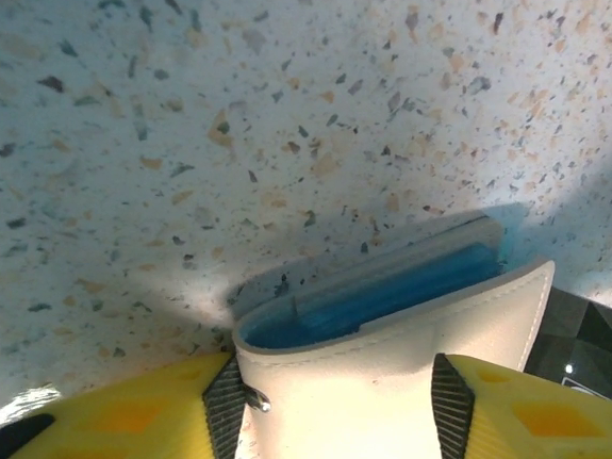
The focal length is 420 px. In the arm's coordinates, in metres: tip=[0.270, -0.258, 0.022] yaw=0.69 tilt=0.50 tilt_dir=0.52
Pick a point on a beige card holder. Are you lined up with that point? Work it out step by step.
Beige card holder: at (386, 340)
Where the gripper would land: (338, 374)
Gap right in the image ~ 0.009 m
Gap up in the image ~ 0.012 m
Image right, in the arm's axes = (cos(yaw), sin(yaw)) = (cos(0.69), sin(0.69)) = (0.771, 0.637)
Image up, in the arm's axes = (-sin(yaw), cos(yaw)) = (-0.637, 0.771)
Move = gap right * image right + gap up * image up = 0.009 * (0.771, 0.637) + 0.012 * (-0.637, 0.771) = (-0.001, 0.015) m
New position = tip + move = (0.270, -0.258) + (-0.001, 0.015) = (0.269, -0.243) m
Distance to move = sqrt((-0.001)**2 + 0.015**2) = 0.015 m
Lined up (within 0.02 m)? 0.015 < 0.02, so yes
